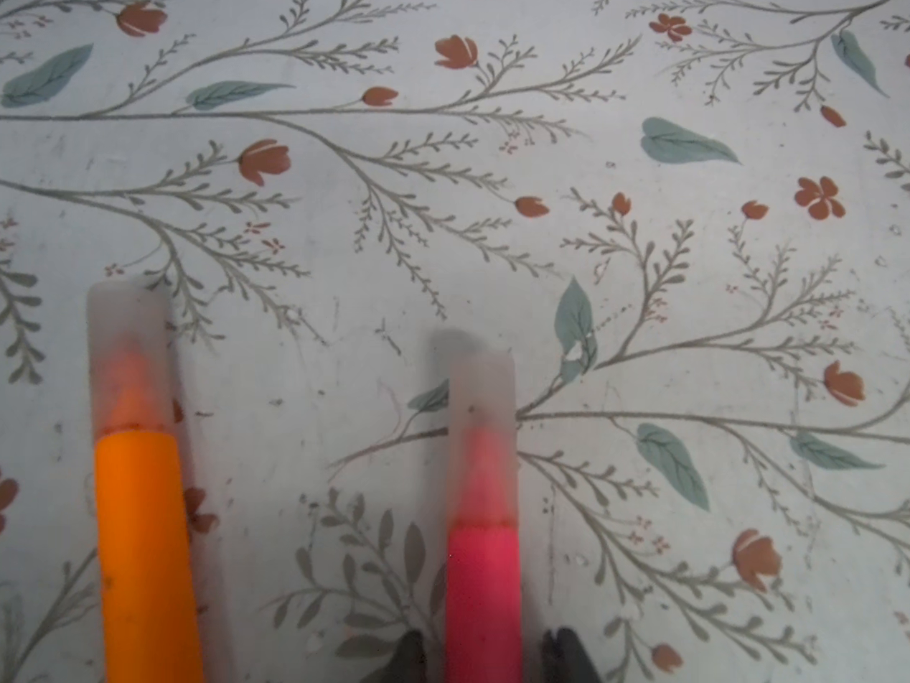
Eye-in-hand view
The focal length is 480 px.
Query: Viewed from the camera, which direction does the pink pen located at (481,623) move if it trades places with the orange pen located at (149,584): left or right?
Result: Left.
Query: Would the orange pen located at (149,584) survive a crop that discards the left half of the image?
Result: No.
